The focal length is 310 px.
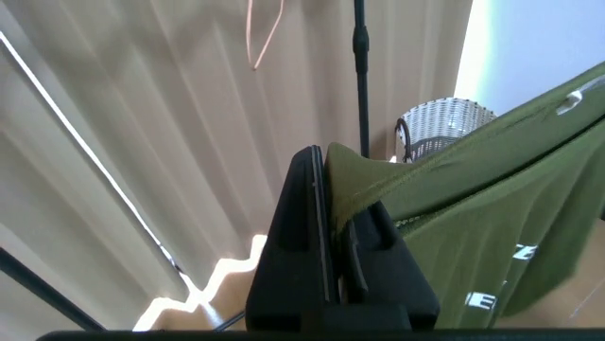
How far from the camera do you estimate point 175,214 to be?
923 millimetres

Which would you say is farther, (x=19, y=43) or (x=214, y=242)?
(x=214, y=242)

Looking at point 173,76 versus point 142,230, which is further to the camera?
point 142,230

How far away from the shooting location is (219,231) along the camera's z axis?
1041mm

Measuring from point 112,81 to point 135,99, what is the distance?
0.058 m

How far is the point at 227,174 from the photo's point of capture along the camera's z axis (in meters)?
0.943

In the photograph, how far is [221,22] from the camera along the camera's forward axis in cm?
71.6

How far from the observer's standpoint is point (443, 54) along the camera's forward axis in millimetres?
1228

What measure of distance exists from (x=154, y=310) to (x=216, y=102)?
77.8 cm

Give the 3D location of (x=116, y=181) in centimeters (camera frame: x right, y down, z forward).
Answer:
(-44.7, 3.6, 77.0)

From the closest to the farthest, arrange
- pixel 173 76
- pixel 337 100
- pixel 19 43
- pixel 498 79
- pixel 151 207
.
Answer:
pixel 19 43, pixel 173 76, pixel 151 207, pixel 337 100, pixel 498 79

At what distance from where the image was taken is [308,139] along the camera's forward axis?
3.436ft

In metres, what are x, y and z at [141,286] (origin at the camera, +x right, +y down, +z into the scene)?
(-0.518, 0.398, 1.029)

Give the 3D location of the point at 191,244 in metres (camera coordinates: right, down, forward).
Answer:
(-0.346, 0.254, 1.016)

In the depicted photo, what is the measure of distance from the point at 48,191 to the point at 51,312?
40.2 cm

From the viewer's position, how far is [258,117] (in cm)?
89.7

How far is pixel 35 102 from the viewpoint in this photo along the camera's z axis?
60.8cm

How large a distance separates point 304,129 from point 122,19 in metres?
0.565

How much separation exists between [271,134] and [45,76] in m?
0.548

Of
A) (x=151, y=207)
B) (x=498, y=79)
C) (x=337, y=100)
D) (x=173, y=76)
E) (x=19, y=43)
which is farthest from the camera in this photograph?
(x=498, y=79)

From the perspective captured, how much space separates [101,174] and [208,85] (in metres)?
0.333

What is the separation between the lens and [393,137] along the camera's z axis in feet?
4.322

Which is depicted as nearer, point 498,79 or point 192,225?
point 192,225
